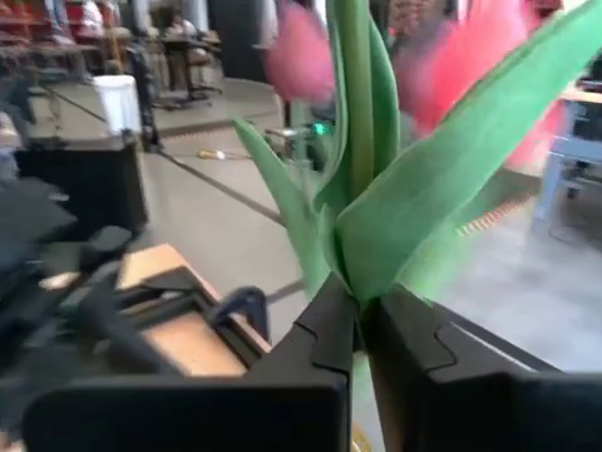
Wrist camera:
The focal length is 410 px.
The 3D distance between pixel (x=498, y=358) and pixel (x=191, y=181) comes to 3.44 meters.
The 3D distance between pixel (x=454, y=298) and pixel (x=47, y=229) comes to 1.96 meters.
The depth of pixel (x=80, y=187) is 2.32 meters.
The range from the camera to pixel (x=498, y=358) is 0.06 meters.
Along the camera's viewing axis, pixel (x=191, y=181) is 3.35 meters out.
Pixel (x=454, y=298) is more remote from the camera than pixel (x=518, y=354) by 0.33 meters.
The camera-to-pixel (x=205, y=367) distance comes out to 0.43 meters.
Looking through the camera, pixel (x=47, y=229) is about 0.21 meters away.
